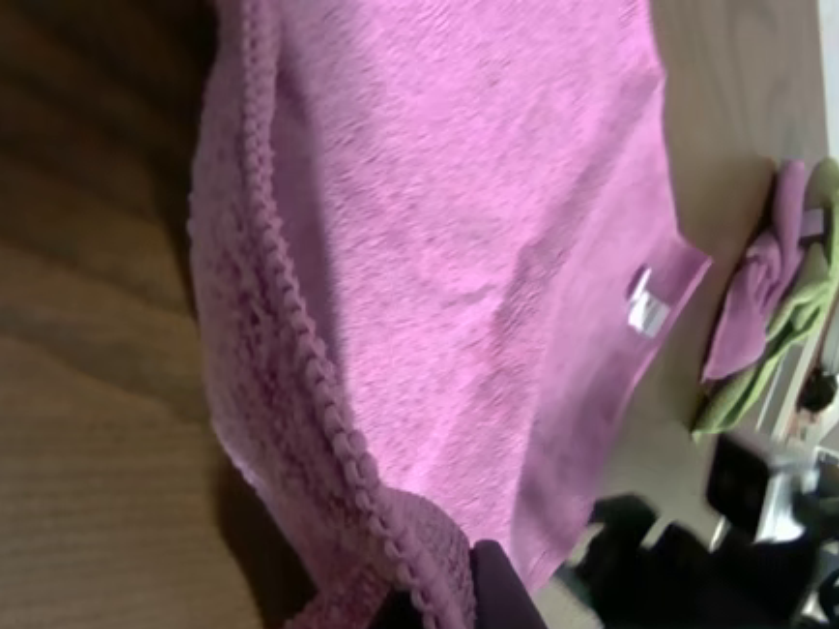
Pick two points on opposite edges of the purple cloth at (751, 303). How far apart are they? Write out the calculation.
True size ≈ 18.4 cm
Endpoints: (720, 378), (807, 174)
Apparent size = √((807 − 720)² + (378 − 174)²) = 222 px
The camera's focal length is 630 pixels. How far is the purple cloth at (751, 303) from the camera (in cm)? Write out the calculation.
Depth = focal length × true size ÷ apparent size = 630 × 18.4 ÷ 222 = 52.2 cm
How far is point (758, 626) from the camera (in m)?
0.26
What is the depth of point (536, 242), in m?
0.23
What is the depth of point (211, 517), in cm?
16.0
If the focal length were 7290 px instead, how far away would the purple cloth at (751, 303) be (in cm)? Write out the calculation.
Depth = focal length × true size ÷ apparent size = 7290 × 18.4 ÷ 222 = 604.2 cm
